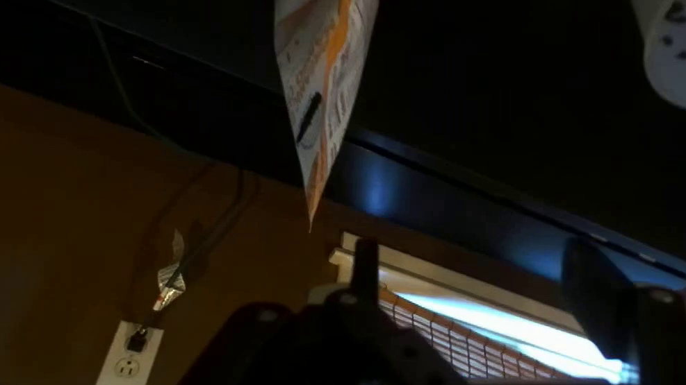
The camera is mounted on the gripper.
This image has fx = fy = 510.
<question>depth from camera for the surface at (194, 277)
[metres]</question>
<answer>0.942 metres</answer>
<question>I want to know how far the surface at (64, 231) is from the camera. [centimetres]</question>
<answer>89.6 centimetres</answer>
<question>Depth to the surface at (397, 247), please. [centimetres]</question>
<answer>120.7 centimetres</answer>
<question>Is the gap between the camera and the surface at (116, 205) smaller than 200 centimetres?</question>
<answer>yep</answer>
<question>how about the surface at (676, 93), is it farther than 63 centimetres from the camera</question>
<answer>nope</answer>
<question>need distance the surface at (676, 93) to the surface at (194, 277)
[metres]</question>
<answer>0.838 metres</answer>
